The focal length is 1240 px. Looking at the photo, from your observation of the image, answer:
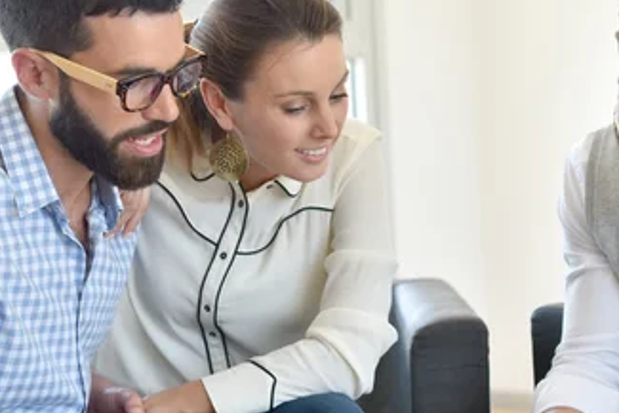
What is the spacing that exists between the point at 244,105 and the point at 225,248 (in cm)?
22

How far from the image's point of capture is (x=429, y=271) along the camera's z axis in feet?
12.8

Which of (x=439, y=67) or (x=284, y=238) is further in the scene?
(x=439, y=67)

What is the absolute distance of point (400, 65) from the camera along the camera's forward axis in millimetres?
3788

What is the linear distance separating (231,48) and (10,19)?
1.34 ft

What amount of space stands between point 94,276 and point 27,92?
9.9 inches

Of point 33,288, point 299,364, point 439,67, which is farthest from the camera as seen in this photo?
point 439,67

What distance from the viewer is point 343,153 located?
2.04 metres

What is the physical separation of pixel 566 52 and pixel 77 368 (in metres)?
2.51

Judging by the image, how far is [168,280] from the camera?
6.32ft

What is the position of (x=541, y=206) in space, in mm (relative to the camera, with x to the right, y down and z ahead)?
(733, 0, 3899)

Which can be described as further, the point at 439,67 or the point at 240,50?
the point at 439,67

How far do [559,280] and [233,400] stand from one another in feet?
7.49

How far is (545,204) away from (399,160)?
0.49m

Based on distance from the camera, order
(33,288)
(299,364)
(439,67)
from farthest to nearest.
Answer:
(439,67)
(299,364)
(33,288)

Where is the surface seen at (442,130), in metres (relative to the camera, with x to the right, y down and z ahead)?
(0.42, -0.24, 3.94)

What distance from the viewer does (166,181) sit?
195 cm

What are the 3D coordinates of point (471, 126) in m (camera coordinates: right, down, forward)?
(0.53, -0.26, 4.04)

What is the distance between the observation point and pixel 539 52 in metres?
3.83

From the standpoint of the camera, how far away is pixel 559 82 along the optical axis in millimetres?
3797

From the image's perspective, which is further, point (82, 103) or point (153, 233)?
point (153, 233)

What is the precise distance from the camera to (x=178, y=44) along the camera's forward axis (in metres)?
1.64

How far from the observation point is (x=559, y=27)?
3774 millimetres
